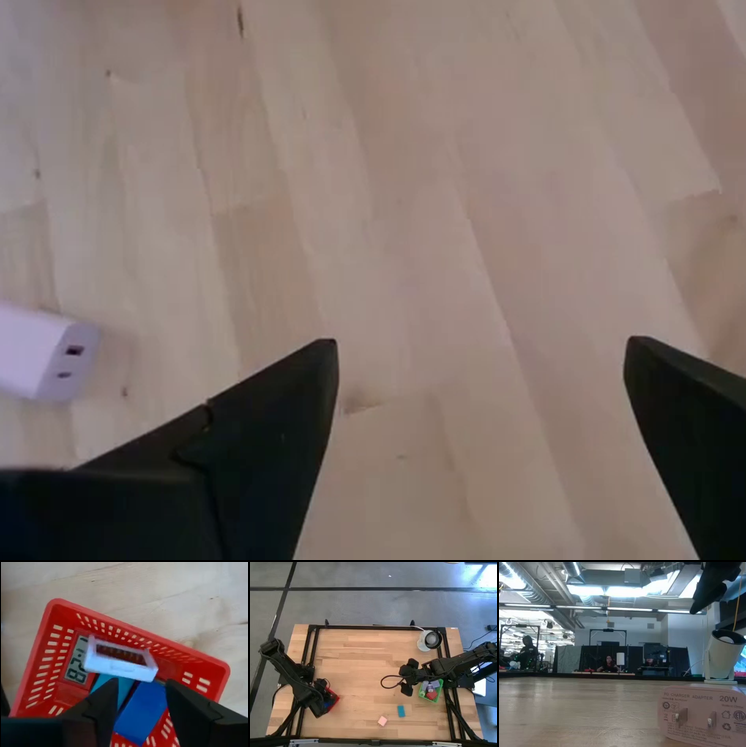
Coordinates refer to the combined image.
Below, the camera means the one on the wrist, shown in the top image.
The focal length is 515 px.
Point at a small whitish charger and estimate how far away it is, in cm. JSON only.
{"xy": [24, 354], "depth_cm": 25.1}
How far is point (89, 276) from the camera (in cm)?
28.8
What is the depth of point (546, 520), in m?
0.251
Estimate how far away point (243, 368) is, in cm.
27.3
